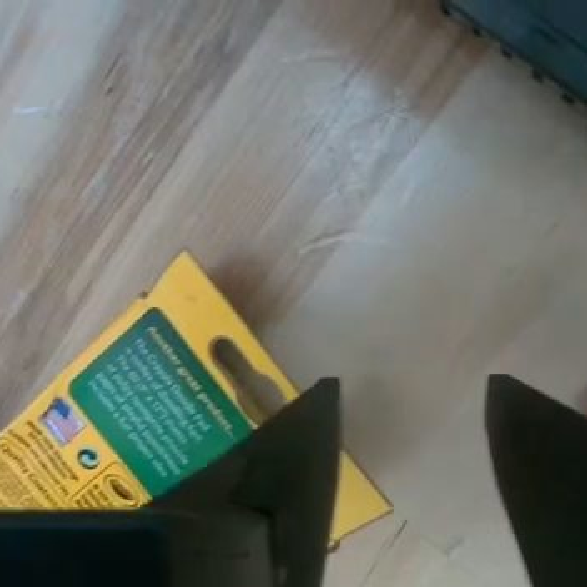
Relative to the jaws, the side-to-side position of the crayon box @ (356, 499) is 13 mm to the left.
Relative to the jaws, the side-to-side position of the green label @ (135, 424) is 62 mm to the left.
